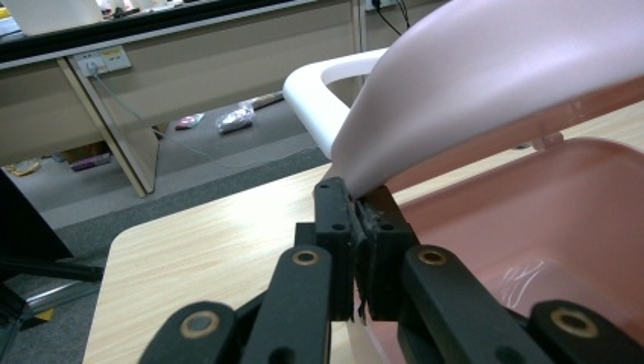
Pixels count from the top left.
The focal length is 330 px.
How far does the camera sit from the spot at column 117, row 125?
The spot at column 117, row 125 sits about 144.2 cm away.
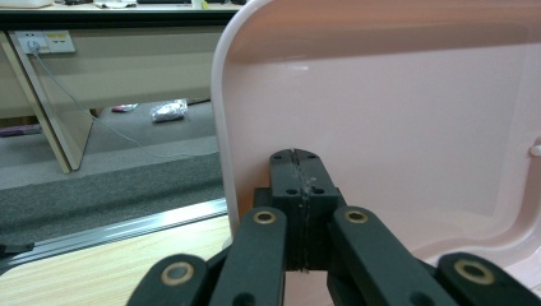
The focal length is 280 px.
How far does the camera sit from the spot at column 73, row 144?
The spot at column 73, row 144 sits about 145.9 cm away.
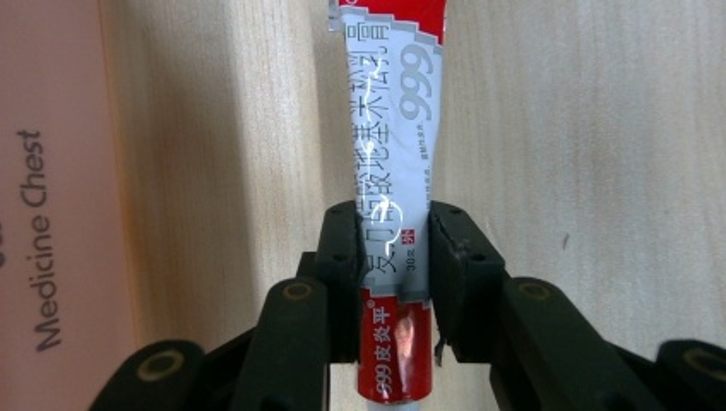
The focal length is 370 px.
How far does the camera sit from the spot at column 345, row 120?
The spot at column 345, row 120 sits about 12.4 cm away.
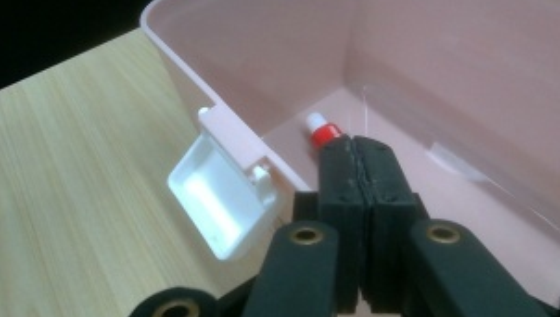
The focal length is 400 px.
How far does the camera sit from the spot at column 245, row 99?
The spot at column 245, row 99 sits about 27.4 cm away.
